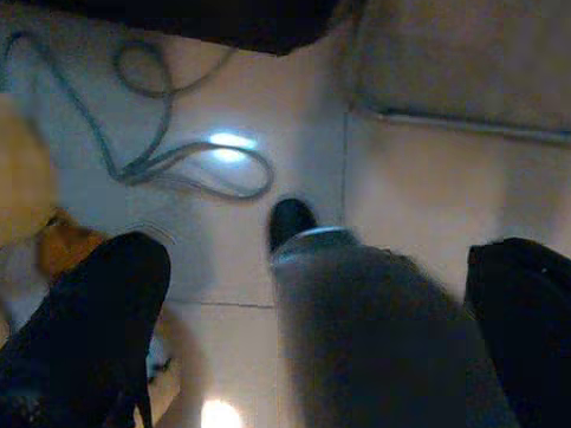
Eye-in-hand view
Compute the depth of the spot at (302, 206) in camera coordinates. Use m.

0.607

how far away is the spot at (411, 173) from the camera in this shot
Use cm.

61.0

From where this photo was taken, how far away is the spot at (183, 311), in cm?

62.8

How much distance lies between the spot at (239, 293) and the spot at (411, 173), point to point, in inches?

10.6

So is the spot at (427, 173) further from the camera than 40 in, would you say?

No.

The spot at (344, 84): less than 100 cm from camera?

Yes.

